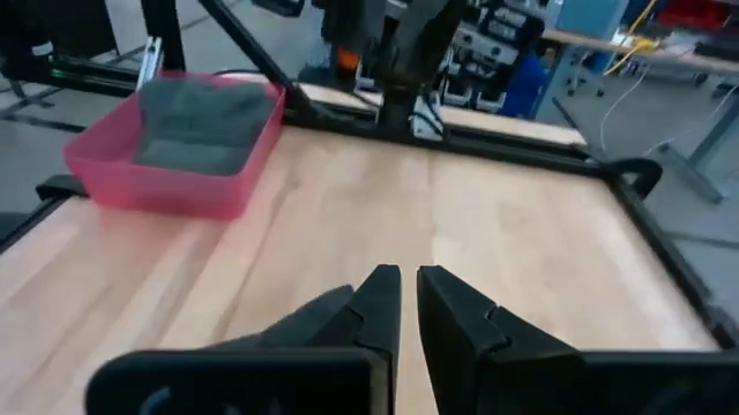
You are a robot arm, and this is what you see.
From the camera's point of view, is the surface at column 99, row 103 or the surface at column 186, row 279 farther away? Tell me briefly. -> The surface at column 99, row 103 is more distant.
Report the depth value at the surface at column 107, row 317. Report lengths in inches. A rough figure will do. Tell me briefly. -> Maybe 13 in.
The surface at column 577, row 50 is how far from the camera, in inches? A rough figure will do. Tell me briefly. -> 84 in.
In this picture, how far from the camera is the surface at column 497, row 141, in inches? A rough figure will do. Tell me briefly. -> I'd say 25 in.
